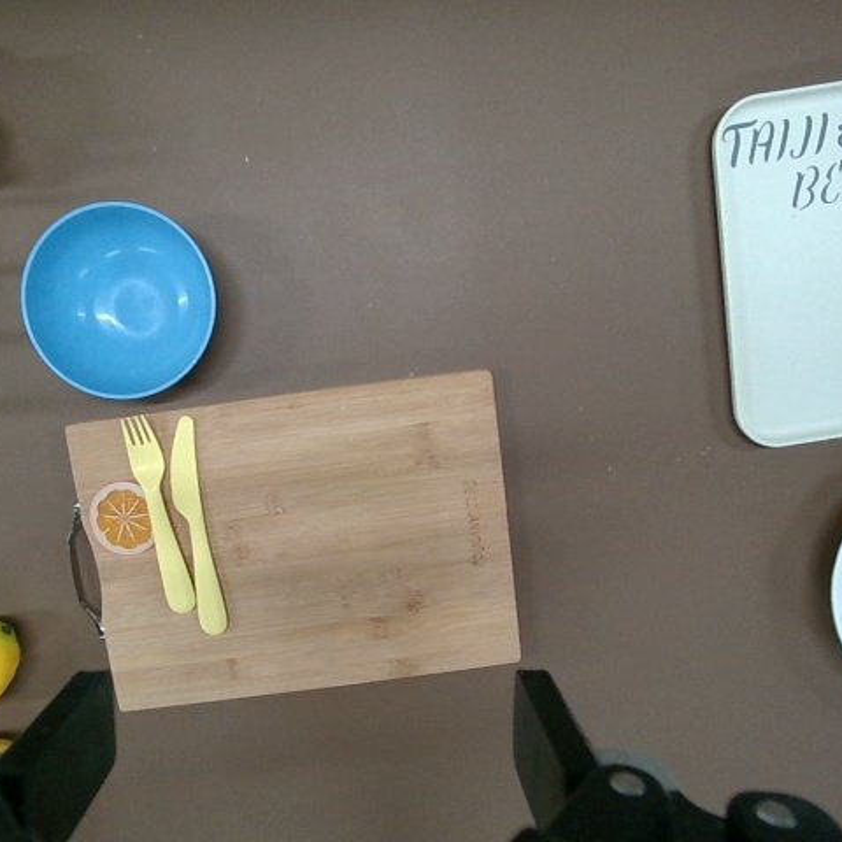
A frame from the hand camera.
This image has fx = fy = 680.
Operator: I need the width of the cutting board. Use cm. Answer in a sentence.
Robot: For the cutting board, the width is 32.2 cm.
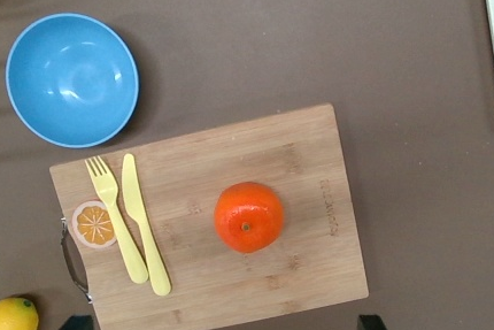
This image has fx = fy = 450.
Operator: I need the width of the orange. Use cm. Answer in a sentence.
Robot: For the orange, the width is 7.4 cm.
